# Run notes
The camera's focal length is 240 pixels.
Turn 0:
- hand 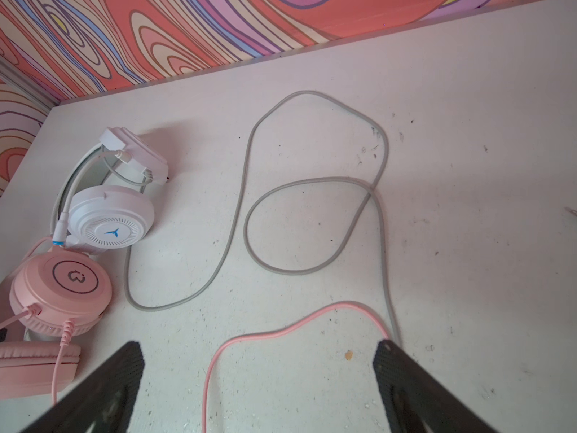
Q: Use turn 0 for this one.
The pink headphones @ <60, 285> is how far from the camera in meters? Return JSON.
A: {"result_m": 0.249}
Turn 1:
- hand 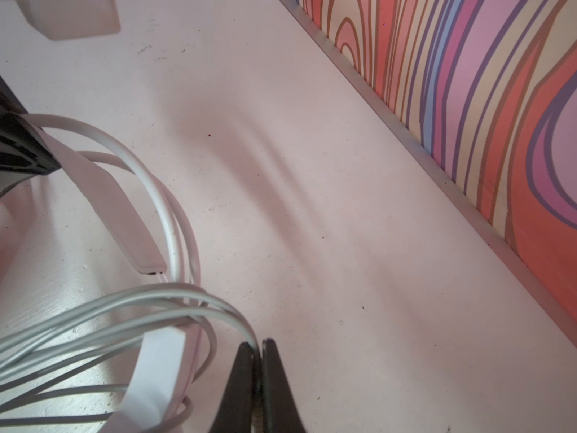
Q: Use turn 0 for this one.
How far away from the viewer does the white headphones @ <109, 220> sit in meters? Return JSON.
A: {"result_m": 0.267}
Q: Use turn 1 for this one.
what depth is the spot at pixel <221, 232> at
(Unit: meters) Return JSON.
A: {"result_m": 0.241}
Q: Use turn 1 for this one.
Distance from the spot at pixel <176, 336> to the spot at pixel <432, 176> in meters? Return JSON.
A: {"result_m": 0.323}
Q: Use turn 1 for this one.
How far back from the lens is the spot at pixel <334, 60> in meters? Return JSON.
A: {"result_m": 0.353}
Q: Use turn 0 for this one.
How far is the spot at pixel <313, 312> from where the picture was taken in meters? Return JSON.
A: {"result_m": 0.242}
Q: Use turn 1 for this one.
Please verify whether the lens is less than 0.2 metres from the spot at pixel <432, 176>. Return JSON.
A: {"result": false}
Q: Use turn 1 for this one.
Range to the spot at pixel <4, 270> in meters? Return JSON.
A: {"result_m": 0.195}
